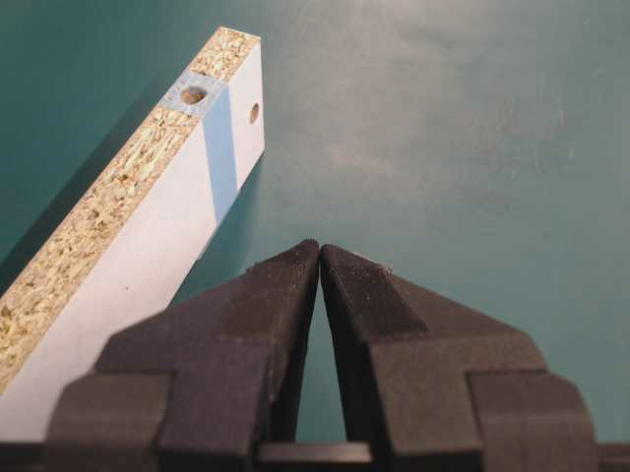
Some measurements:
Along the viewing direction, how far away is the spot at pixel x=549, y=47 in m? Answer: 0.291 m
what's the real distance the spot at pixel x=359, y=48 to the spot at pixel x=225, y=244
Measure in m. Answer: 0.122 m
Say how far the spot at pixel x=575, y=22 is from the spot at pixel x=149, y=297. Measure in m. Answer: 0.248 m
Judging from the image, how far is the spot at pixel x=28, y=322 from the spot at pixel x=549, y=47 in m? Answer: 0.258 m
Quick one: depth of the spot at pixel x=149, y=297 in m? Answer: 0.184 m
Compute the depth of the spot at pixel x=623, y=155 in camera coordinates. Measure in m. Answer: 0.249 m
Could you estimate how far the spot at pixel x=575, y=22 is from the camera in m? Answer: 0.304 m
